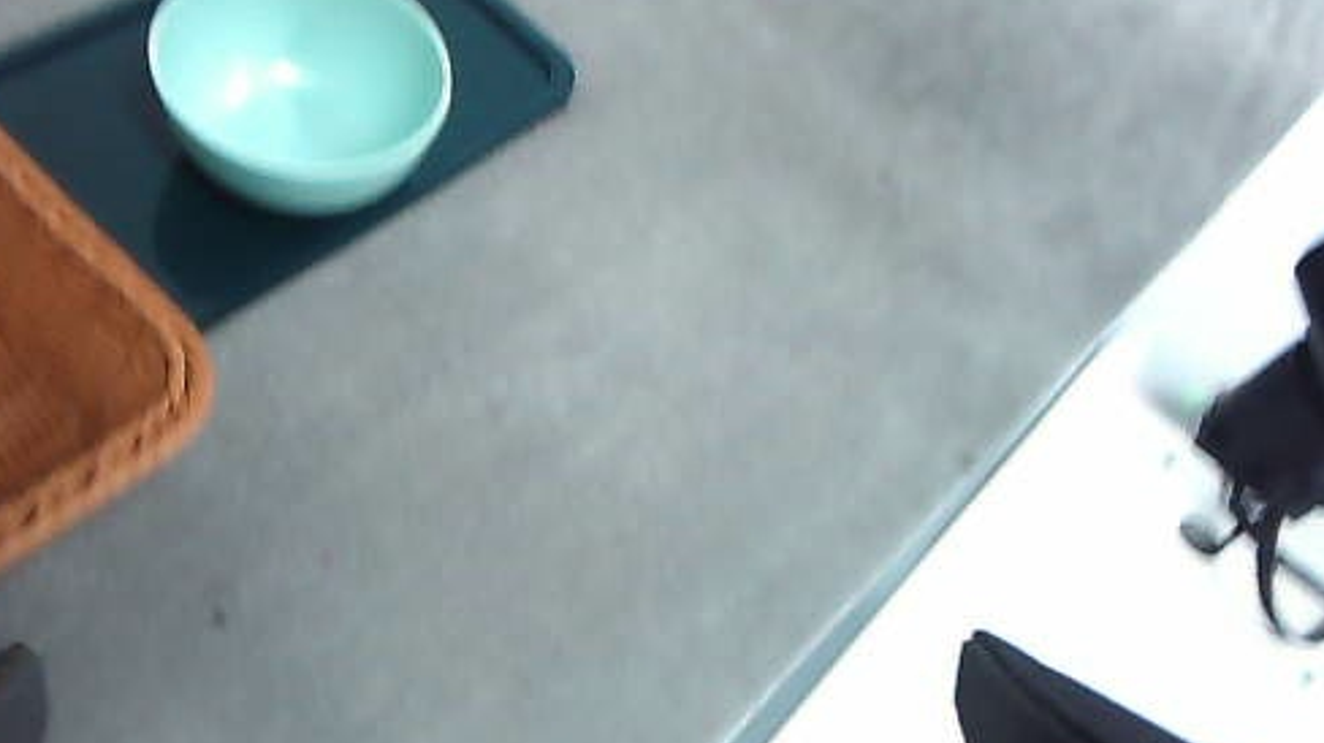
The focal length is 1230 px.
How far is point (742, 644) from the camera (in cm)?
46.6
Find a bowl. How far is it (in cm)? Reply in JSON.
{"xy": [297, 63], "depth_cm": 55.2}
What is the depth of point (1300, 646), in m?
0.509
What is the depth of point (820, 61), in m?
0.649
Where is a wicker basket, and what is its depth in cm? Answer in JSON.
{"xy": [55, 367], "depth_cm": 44.8}
